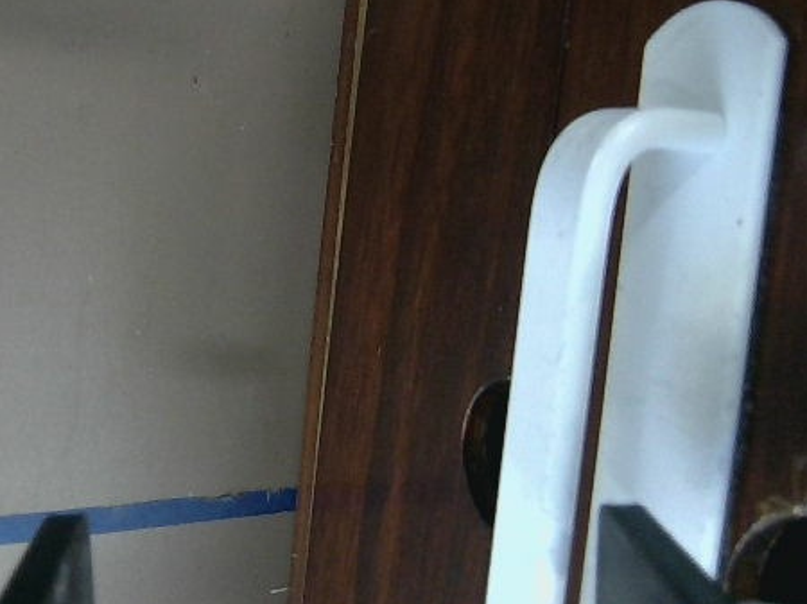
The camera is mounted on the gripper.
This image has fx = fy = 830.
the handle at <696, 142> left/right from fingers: right by 6 centimetres
